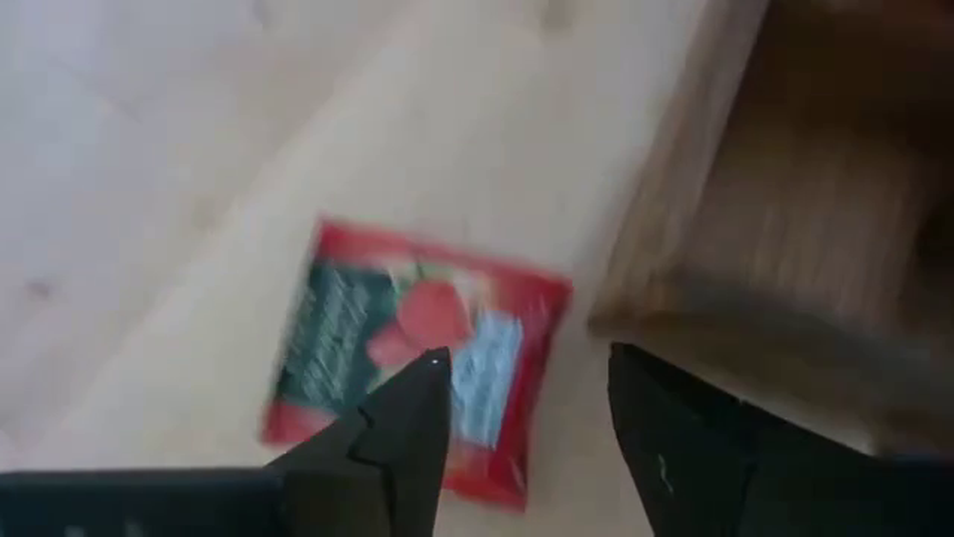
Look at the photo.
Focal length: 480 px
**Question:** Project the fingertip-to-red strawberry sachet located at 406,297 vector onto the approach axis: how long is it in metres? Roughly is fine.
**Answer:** Roughly 0.03 metres

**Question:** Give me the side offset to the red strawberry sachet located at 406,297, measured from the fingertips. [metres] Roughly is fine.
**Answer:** Left: 0.03 metres

